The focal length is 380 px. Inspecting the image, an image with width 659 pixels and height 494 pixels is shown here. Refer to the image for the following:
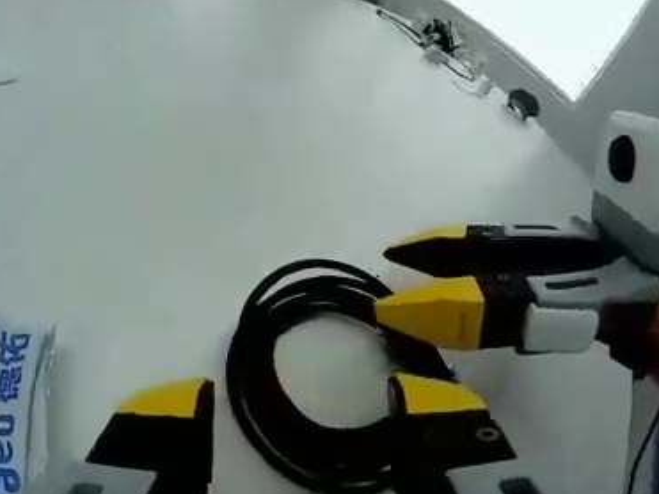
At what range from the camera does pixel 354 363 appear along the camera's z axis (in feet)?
0.610

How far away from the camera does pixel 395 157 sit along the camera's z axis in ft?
1.193

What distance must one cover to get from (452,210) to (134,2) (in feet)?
1.412

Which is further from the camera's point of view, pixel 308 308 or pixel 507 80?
pixel 507 80

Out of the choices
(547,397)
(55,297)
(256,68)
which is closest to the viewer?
(55,297)

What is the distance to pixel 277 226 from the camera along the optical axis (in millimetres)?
221

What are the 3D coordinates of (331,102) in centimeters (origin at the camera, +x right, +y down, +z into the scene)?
(0.3, -15.3, 37.7)

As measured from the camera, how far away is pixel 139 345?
0.137m

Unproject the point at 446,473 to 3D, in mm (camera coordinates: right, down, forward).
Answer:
(27, 51, 69)

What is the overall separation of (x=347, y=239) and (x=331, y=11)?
2.348ft

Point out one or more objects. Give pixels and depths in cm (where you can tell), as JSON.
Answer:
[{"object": "coiled black cable", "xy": [327, 372]}, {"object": "white counter", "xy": [132, 96], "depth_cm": 22.8}]

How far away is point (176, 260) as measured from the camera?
0.172 metres

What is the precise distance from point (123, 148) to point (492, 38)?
2.097m

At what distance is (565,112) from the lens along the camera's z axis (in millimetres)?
1569

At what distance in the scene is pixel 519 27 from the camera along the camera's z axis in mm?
1594

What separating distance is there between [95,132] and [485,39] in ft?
6.916

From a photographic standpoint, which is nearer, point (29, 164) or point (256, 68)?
point (29, 164)

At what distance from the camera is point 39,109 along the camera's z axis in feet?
0.573
